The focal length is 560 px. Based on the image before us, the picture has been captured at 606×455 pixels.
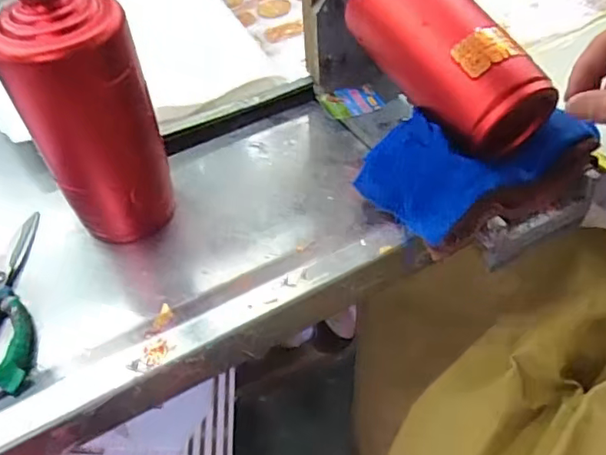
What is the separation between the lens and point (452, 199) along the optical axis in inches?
15.40

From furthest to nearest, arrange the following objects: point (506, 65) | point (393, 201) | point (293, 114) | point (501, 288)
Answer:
point (293, 114)
point (501, 288)
point (393, 201)
point (506, 65)

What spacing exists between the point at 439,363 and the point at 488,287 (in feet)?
0.270

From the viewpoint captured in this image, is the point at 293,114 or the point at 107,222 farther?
the point at 293,114

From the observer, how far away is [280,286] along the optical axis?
40.1cm

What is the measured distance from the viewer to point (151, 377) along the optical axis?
367 millimetres

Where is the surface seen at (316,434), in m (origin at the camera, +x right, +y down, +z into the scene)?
(0.026, 0.387, 1.048)

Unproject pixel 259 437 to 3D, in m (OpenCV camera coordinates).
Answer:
(-0.080, 0.383, 1.022)

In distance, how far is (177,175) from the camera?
1.601ft

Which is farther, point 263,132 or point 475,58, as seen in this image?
point 263,132

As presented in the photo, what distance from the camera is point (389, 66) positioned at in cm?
44.9

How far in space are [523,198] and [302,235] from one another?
0.168m

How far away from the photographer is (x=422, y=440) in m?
0.439

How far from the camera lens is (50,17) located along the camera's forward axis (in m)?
0.331

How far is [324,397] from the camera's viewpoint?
1.090 m

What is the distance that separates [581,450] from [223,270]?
269mm

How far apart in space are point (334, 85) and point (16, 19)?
0.290 metres

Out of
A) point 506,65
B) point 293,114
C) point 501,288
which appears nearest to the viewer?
point 506,65

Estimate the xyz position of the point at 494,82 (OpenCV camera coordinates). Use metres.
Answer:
(0.127, -0.096, 0.374)

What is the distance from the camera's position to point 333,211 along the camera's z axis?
0.459m

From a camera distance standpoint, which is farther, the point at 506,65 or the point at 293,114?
the point at 293,114

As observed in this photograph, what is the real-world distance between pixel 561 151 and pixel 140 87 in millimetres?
306

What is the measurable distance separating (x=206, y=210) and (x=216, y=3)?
0.301m
